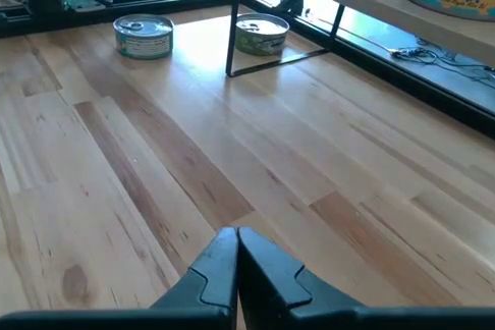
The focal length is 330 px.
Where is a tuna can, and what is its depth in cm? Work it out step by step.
Location: (143, 30)
Opposite edges: (116, 36), (172, 36)
Size in the image = 172 - 116 = 56 px
Real size ~ 7.8 cm
Distance from the camera = focal length * real size / size in the image = 330 * 7.8 / 56 = 46.0 cm
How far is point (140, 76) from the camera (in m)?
0.436
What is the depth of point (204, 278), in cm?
6.9
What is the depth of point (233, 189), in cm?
30.3
